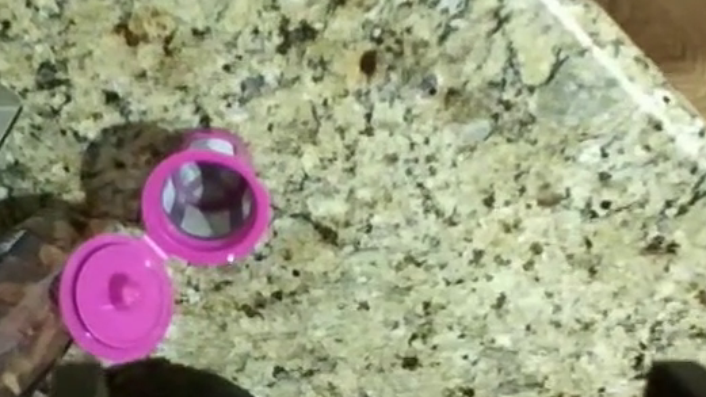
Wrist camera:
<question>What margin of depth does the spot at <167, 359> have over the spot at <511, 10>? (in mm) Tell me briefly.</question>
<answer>Approximately 70 mm.</answer>
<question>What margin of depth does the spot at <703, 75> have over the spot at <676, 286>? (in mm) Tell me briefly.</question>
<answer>Approximately 922 mm.</answer>
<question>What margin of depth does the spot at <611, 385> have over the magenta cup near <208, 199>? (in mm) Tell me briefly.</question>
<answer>Approximately 79 mm.</answer>
